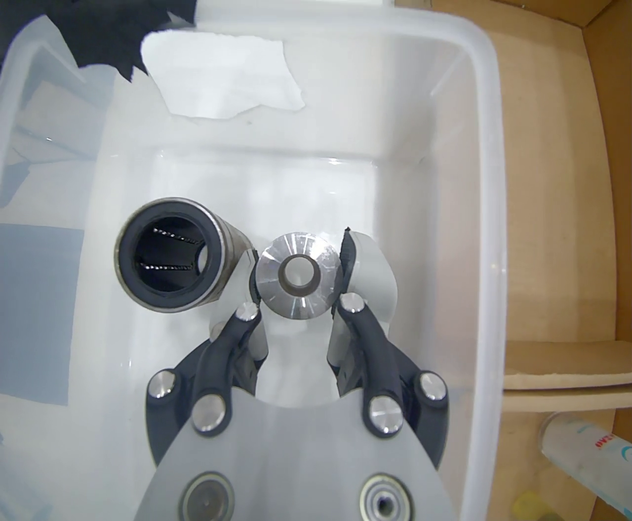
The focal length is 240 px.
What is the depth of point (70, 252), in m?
0.168
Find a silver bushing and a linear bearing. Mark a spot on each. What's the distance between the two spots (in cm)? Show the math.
Silver bushing: pixel (275, 277), depth ≈ 11.2 cm
Linear bearing: pixel (171, 290), depth ≈ 11.1 cm
Offset in the image plane ≈ 5.0 cm
Depth offset = 11.2 - 11.1 = 0.1 cm
Distance = √(offset in the image plane² + depth offset²) = √(5.0² + 0.1²) = 5.0 cm
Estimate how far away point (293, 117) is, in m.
0.141
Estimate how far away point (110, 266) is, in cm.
16.8
